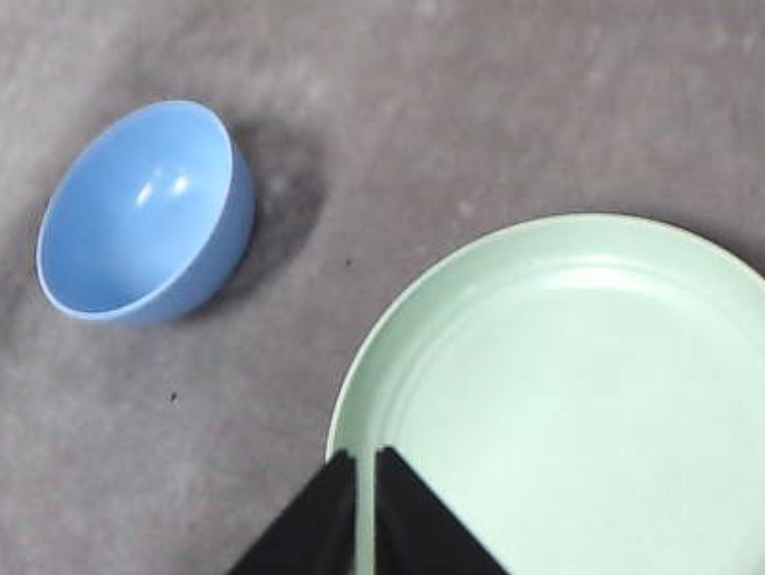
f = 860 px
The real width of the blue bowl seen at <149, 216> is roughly 13.3 centimeters.
